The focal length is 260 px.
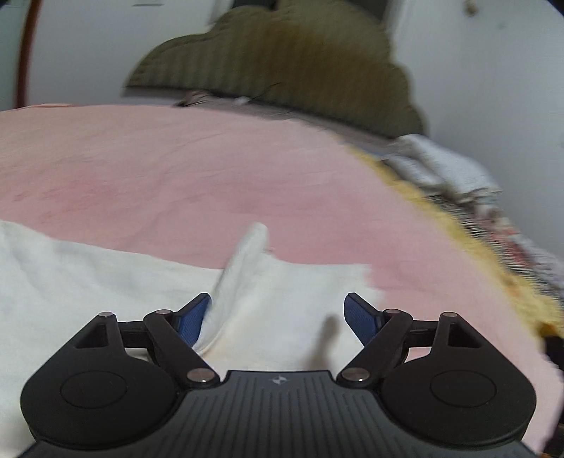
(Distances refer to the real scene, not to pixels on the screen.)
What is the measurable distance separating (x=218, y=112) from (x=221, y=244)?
53.8 cm

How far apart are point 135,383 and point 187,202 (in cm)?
23.6

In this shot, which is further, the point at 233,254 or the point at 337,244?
the point at 337,244

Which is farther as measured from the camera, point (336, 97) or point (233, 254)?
point (336, 97)

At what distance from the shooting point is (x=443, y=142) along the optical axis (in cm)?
154.4

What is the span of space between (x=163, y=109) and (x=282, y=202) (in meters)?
0.464

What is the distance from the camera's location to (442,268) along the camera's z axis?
0.983 ft

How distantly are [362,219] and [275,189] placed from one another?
122 mm

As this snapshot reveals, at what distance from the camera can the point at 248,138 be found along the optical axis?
1.602ft

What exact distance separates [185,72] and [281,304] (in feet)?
4.404

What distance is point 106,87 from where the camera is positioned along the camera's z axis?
0.995m

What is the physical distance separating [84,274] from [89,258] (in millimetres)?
19

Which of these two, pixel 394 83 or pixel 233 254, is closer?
pixel 233 254

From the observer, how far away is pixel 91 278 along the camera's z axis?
0.485 ft

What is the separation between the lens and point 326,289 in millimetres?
213

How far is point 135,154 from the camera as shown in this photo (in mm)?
328

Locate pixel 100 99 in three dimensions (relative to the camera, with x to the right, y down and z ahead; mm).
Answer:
(-996, -746, 1019)

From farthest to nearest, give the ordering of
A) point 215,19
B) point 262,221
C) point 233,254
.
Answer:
point 215,19, point 262,221, point 233,254

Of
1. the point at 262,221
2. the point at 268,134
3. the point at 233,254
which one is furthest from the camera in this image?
the point at 268,134

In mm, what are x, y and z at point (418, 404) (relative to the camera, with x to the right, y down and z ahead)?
(31, 38, 46)

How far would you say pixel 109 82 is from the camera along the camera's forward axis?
984 mm

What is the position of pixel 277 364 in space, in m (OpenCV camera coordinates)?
(-0.004, 0.077, 0.147)

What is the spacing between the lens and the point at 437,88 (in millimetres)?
1394
